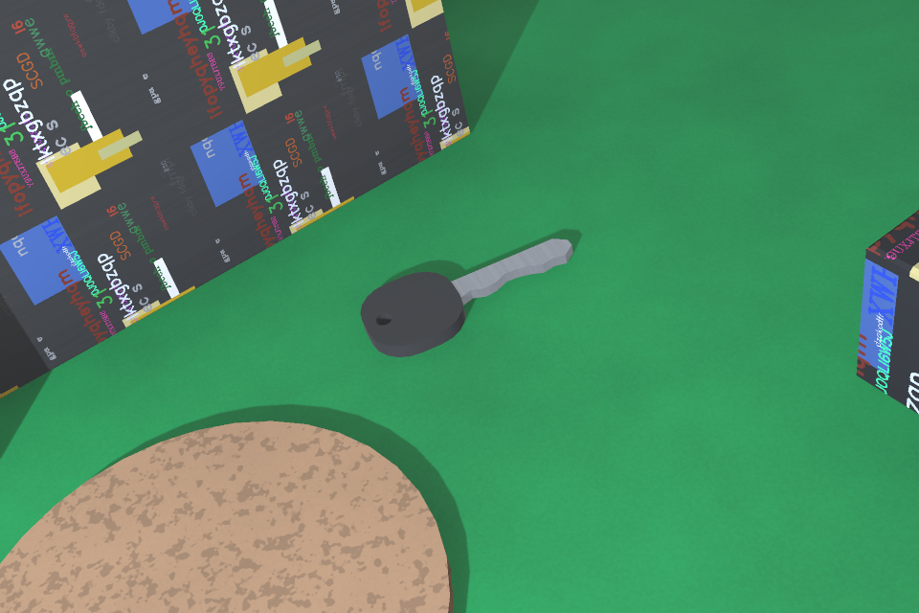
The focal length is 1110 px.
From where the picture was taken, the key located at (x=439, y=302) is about 11 inches away.
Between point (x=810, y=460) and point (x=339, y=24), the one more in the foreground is point (x=810, y=460).
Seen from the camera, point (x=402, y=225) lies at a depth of 12 inches.
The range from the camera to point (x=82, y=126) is 10 inches.
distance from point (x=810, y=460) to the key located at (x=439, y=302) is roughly 4 inches
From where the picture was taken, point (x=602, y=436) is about 9 inches away.
